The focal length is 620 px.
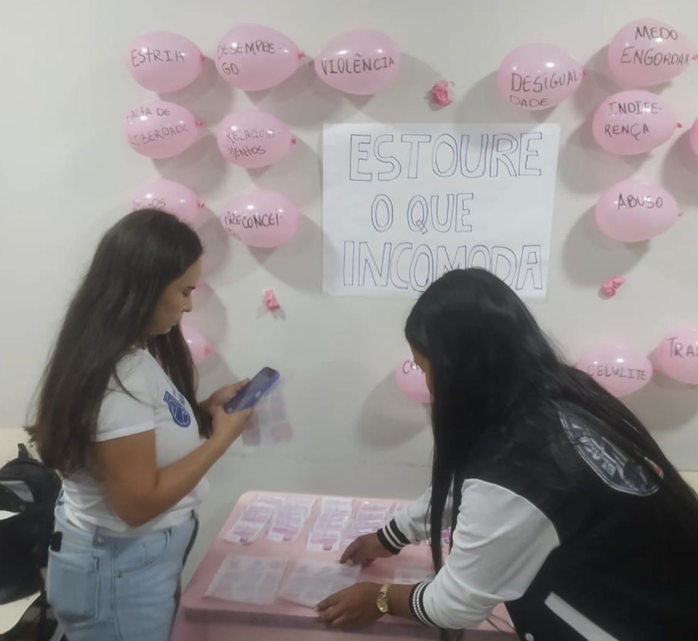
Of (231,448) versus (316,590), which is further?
(231,448)

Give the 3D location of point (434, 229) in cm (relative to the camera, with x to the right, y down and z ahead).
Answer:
(23, -24, 165)

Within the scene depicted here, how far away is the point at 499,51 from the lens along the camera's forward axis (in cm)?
154

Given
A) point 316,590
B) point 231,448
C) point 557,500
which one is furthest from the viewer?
point 231,448

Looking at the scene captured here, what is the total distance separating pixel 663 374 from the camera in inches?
66.7

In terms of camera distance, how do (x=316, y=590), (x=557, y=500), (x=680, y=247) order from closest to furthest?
1. (x=557, y=500)
2. (x=316, y=590)
3. (x=680, y=247)

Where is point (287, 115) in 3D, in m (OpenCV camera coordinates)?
(-0.16, -0.54, 1.62)

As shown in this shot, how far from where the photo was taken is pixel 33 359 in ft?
6.23

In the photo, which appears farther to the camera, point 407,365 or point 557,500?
point 407,365

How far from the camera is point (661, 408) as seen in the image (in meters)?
1.72

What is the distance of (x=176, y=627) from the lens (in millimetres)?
1263

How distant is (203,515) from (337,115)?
4.22 feet

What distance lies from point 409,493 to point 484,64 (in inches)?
48.2

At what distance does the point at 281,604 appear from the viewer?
127 cm

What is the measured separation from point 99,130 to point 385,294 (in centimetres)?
91

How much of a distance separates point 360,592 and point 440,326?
1.91 feet

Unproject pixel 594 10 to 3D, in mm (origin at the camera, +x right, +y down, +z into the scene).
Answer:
(596, -752, 1493)

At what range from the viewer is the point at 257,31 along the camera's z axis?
4.83ft

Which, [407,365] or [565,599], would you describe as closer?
[565,599]

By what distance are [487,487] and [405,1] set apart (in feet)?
3.93

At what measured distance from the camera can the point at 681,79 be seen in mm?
1517

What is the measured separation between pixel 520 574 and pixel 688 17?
1.36 m

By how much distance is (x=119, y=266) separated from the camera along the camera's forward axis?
1149 mm
